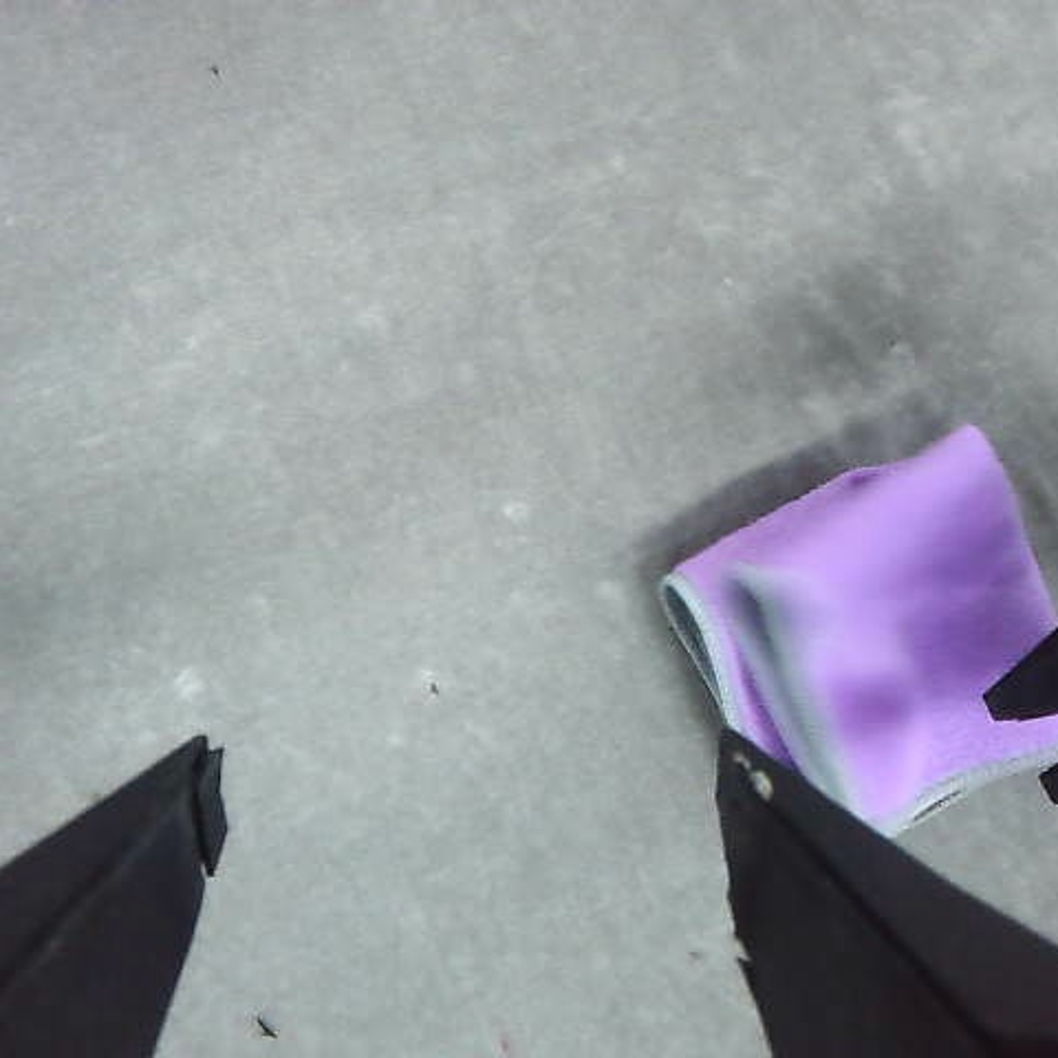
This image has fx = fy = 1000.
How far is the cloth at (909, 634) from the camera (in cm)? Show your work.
Real size ≈ 13.0 cm
Opposite edges: (726, 715), (1041, 577)
Apparent size = √((1041 − 726)² + (715 − 577)²) = 344 px
Distance = focal length × real size / apparent size = 1000 × 13.0 / 344 = 37.8 cm
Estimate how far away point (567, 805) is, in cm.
34.1
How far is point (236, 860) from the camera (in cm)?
31.8
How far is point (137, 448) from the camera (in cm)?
34.4
